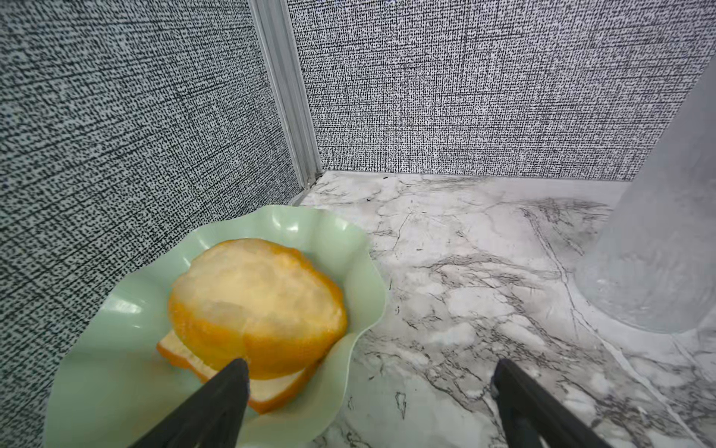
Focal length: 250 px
How much do the fingers need to go left or right to get in line with the frosted tall cylinder?
a: left 207 millimeters
b: right 207 millimeters
Answer:
b
To grab the wavy green plate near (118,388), do I steer left or right?
a: left
b: right
Answer:
a
Given the gripper's current pointing direction, how far ahead of the fingertips is the frosted tall cylinder?
a: 90 millimeters
b: 165 millimeters
c: 303 millimeters
d: 49 millimeters
Answer:
a
vertical distance from gripper axis to the wavy green plate (tool frame)?
a: down 74 millimeters
b: up 74 millimeters
Answer:
a
